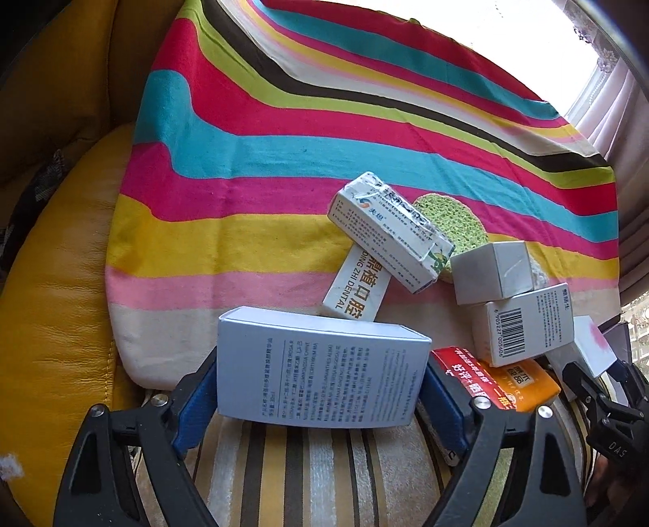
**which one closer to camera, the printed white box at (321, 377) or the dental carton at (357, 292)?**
the printed white box

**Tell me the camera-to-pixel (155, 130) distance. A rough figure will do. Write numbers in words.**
twelve centimetres

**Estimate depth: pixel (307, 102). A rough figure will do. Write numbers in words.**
twenty-five centimetres

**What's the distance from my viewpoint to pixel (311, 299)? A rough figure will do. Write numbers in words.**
fifteen centimetres

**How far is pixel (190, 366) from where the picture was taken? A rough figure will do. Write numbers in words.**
twelve centimetres

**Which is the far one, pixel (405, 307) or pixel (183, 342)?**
pixel (405, 307)

